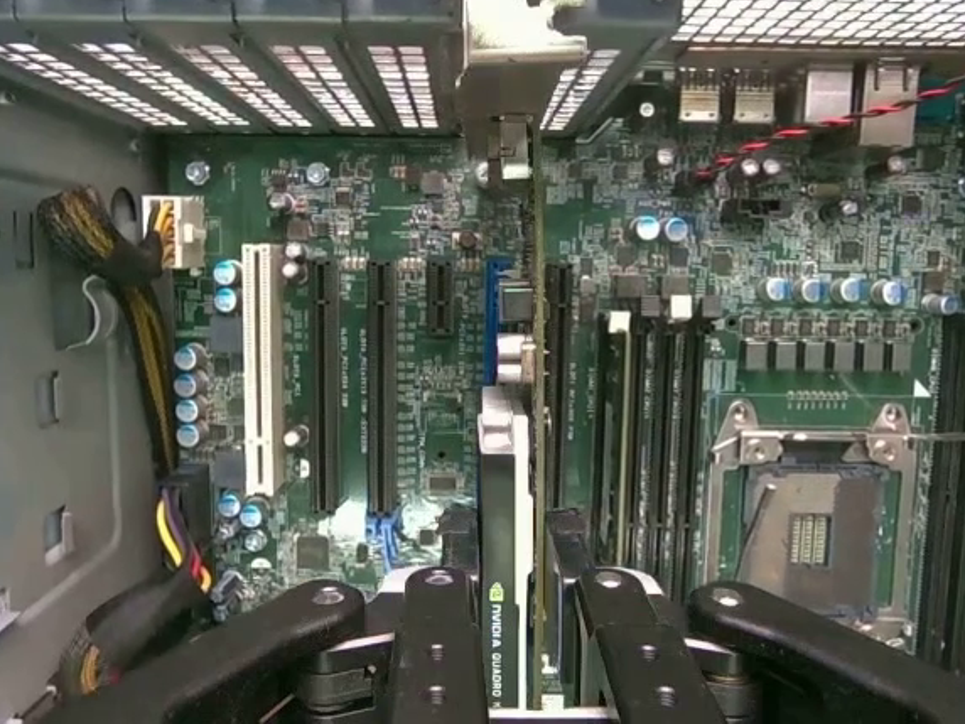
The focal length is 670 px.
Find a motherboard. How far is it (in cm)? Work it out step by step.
Location: (748, 318)
Opposite edges: (181, 399), (938, 380)
Apparent span = √((938 − 181)² + (399 − 380)²) = 757 px
Actual span ≈ 27.3 cm
Depth = focal length × actual span / apparent span = 670 × 27.3 / 757 = 24.2 cm
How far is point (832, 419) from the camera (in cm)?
24.0
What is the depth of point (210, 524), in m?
0.235
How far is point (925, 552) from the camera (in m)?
0.244
